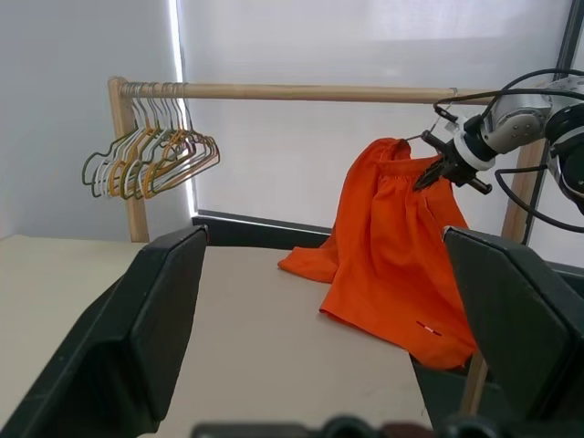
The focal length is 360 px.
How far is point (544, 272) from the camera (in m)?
0.072
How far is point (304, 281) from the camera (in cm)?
62.9
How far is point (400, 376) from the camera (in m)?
0.416
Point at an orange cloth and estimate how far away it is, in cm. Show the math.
Pixel: (384, 260)
Endpoints: (360, 328), (454, 202)
Size in the image = sqrt((454 - 360)**2 + (328 - 202)**2) = 157 px
Actual size ~ 23.8 cm
Distance = focal length * actual size / size in the image = 360 * 23.8 / 157 = 54.6 cm
